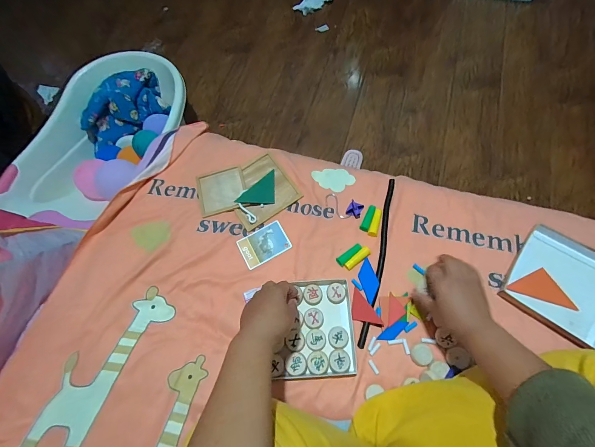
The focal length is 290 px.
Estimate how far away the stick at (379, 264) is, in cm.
57.8
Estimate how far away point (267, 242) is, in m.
0.607
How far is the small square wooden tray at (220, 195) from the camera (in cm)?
65.5
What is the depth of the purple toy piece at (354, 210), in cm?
61.3
